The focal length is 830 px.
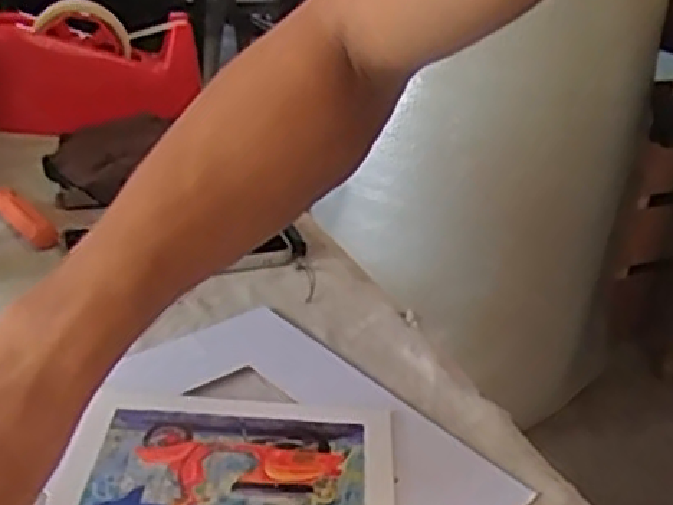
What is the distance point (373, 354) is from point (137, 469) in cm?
17.6

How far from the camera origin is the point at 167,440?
438 millimetres

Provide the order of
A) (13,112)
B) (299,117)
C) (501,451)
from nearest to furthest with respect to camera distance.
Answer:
1. (299,117)
2. (501,451)
3. (13,112)

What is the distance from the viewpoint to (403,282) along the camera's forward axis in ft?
4.727

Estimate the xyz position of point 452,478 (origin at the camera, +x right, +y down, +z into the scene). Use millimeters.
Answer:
(61, 119, 431)

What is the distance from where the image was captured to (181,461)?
42.5 centimetres

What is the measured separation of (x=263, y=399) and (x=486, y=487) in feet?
0.447

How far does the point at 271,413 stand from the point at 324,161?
148mm

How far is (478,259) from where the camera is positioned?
4.960ft

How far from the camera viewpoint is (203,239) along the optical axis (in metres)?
0.375

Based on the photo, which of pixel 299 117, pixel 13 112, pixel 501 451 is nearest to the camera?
pixel 299 117

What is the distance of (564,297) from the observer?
1.634m

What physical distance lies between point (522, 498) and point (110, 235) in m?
0.240

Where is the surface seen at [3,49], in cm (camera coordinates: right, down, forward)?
(-31.4, -19.1, 81.2)

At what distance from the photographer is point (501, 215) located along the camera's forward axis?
4.907ft

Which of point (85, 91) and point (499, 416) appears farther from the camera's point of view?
point (85, 91)

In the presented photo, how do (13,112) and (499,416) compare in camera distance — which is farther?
(13,112)

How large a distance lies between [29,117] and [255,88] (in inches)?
20.71

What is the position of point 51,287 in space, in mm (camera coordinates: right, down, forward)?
(-118, 15, 351)

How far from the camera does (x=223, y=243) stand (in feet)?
1.265

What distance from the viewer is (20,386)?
12.59 inches

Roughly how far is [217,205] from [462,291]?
118.1 centimetres

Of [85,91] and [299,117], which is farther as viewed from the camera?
[85,91]
